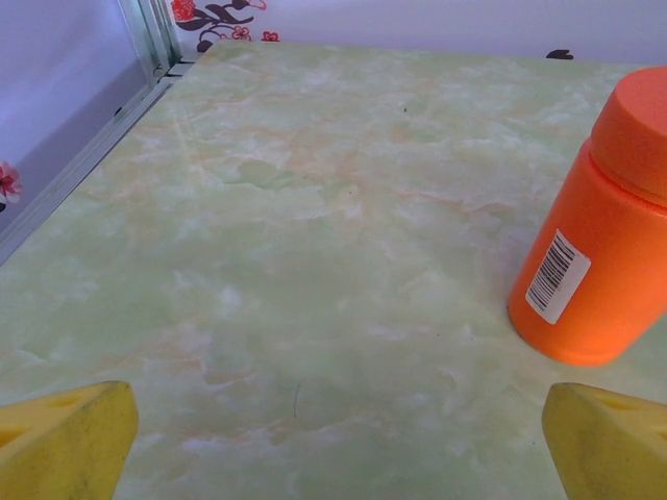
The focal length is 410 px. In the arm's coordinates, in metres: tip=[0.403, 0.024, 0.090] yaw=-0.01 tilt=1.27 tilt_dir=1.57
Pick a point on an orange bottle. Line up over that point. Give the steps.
Orange bottle: at (603, 238)
Going straight down, the gripper lands at: (340, 473)
Offset right in the image ≈ 0.085 m
Offset up in the image ≈ 0.050 m
Image right, in the arm's axes = (cos(yaw), sin(yaw)) = (cos(-0.01), sin(-0.01)) = (1.000, -0.010)
Image up, in the arm's axes = (-sin(yaw), cos(yaw)) = (0.010, 1.000)
Move = offset right × image right + offset up × image up = 0.085 × (1.000, -0.010) + 0.050 × (0.010, 1.000) = (0.086, 0.049) m
New position = tip + move = (0.403, 0.024) + (0.086, 0.049) = (0.489, 0.073) m
Length of the move = √(0.086² + 0.049²) = 0.099 m
Lined up before moving (within 0.02 m)? 0.099 ≥ 0.02, so no
